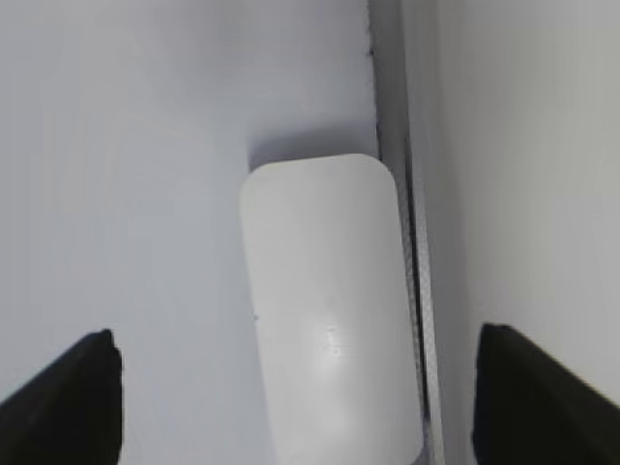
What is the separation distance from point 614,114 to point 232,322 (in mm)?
182

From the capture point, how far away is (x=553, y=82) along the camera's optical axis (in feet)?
0.870

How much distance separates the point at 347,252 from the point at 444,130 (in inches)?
2.61

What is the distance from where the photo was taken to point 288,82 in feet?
0.874

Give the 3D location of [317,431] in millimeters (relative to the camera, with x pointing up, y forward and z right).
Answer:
(-83, 271, 3)

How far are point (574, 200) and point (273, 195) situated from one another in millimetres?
126

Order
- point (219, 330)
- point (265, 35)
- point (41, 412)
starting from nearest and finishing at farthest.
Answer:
point (41, 412) < point (265, 35) < point (219, 330)

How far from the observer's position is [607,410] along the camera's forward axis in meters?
0.088

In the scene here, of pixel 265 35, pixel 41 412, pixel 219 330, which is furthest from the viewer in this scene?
pixel 219 330

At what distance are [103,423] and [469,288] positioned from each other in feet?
0.671

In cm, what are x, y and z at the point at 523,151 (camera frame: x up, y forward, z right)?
(3.3, 27.1, 8.8)

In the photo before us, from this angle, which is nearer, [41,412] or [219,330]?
[41,412]

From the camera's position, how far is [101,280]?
0.288 meters

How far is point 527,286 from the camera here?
28.4 cm

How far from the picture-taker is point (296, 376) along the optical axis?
0.267 meters

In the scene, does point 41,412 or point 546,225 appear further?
point 546,225

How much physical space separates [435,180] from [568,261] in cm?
6.7

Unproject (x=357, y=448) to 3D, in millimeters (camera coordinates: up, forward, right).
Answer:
(-90, 272, 20)

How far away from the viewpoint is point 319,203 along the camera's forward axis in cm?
25.6

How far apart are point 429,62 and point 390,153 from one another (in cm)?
3.9

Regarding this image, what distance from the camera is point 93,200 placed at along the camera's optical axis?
28.1 centimetres

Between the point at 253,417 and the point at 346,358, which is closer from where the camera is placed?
the point at 346,358

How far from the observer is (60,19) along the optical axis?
26.5cm
